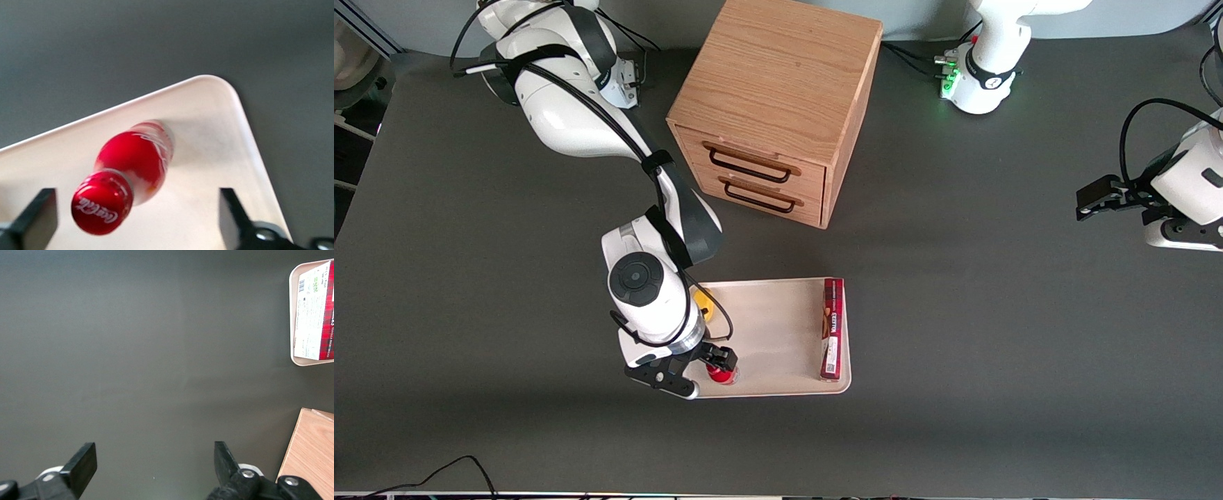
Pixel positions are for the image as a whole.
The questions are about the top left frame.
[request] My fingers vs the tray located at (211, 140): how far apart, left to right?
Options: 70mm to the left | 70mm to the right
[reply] 70mm to the right
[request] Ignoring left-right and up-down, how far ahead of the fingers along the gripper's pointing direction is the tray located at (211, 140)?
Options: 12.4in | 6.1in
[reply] 6.1in
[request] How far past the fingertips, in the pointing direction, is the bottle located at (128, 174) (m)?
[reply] 0.013m
